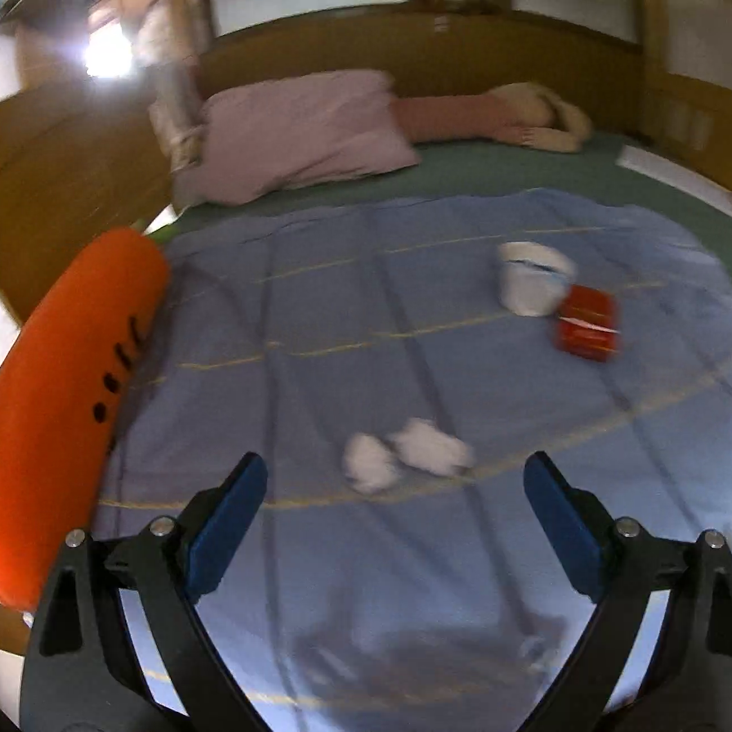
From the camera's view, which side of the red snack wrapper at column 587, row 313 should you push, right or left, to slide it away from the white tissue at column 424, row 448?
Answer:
Left
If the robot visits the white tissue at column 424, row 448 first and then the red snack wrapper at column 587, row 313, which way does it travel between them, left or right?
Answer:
Right
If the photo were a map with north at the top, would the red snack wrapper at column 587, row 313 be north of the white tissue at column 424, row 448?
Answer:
Yes
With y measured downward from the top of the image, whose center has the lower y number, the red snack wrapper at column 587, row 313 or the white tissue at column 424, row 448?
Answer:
The red snack wrapper
